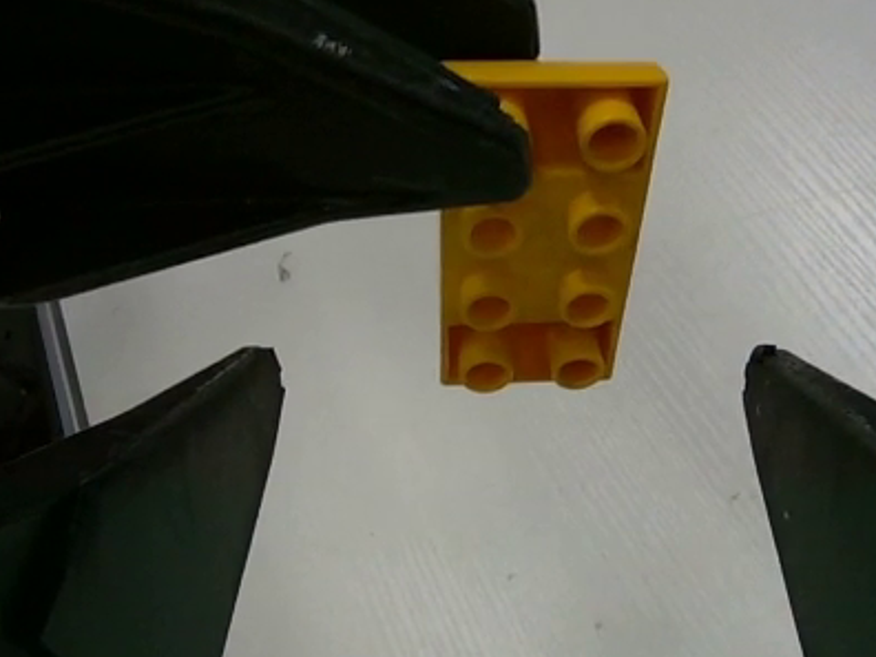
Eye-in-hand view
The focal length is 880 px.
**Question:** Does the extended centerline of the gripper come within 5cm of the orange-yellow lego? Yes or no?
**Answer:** yes

